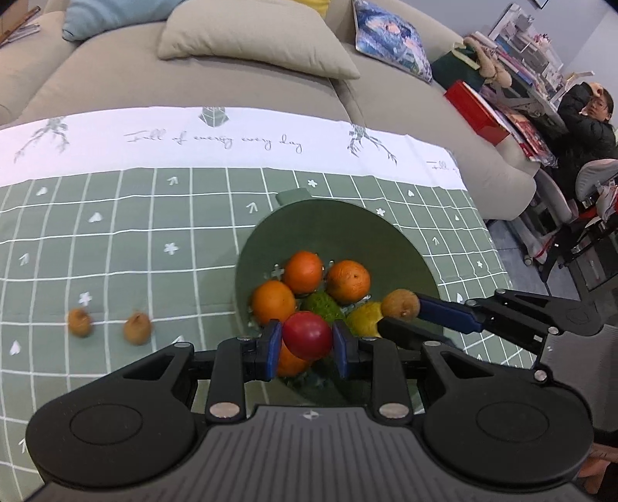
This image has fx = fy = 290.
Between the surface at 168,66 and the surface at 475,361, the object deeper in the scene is the surface at 168,66.
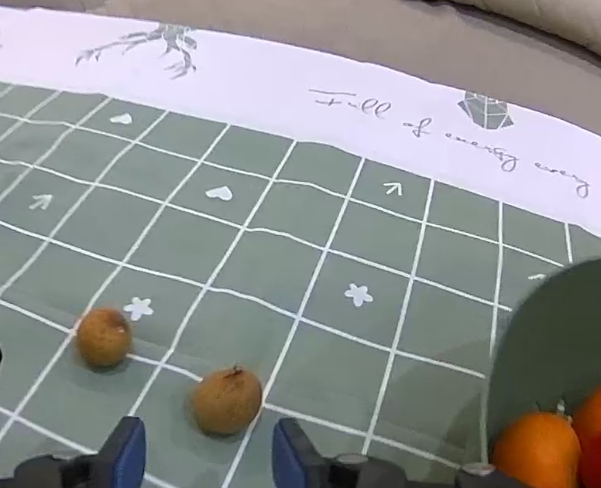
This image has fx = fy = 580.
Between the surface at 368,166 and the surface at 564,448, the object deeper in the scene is the surface at 368,166.
